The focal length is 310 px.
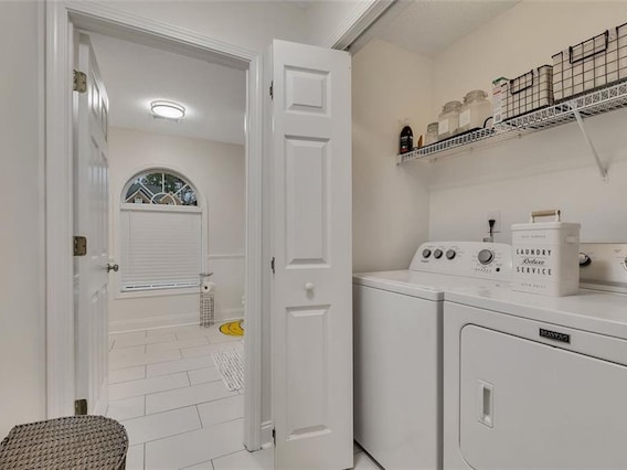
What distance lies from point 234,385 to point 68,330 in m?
1.38

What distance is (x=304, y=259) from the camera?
4.96 ft

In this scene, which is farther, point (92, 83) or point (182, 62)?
point (182, 62)

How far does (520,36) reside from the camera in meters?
1.73

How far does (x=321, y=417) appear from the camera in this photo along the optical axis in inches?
60.1

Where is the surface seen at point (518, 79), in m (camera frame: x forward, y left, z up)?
(1.40, -0.94, 0.71)

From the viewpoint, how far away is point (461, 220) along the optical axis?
200 centimetres

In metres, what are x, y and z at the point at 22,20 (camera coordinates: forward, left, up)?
(1.19, 1.08, 0.80)

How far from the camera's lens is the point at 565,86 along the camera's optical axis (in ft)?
4.12

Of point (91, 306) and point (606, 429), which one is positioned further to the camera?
point (91, 306)

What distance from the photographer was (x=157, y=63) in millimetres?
2458

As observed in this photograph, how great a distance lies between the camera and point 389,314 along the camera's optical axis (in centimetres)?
145

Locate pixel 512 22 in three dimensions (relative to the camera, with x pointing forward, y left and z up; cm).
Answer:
(176, -114, 122)

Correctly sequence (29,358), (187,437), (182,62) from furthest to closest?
(182,62) > (187,437) > (29,358)

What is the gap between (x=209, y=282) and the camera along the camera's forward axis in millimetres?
4227

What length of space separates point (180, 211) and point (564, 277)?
415 cm

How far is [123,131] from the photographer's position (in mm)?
3877

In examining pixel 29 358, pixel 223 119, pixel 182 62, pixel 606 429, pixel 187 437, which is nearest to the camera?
pixel 606 429

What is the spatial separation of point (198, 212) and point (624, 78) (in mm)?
4207

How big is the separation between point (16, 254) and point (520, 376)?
1725 millimetres

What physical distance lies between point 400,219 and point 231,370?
6.34 feet

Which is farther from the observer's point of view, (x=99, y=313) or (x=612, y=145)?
(x=99, y=313)

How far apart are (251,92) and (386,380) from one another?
1649 millimetres
